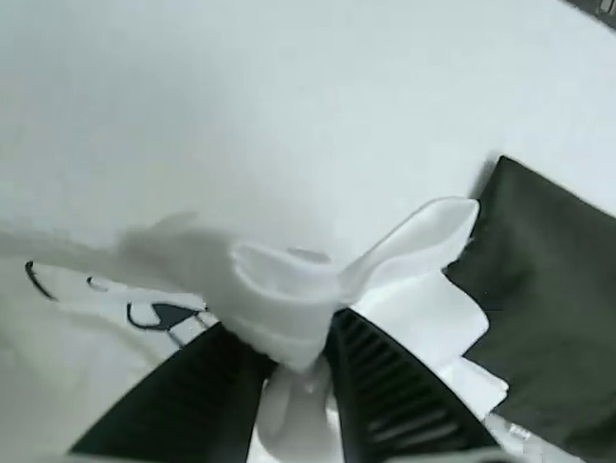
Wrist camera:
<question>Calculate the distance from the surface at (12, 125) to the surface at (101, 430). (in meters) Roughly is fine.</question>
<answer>0.28 m</answer>
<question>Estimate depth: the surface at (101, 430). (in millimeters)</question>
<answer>86 mm</answer>
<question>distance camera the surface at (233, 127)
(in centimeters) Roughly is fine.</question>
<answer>33 cm</answer>
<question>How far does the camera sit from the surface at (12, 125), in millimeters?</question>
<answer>316 mm</answer>
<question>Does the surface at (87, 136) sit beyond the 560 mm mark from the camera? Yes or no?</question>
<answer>no</answer>
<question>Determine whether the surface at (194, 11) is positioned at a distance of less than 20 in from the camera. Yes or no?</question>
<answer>yes</answer>
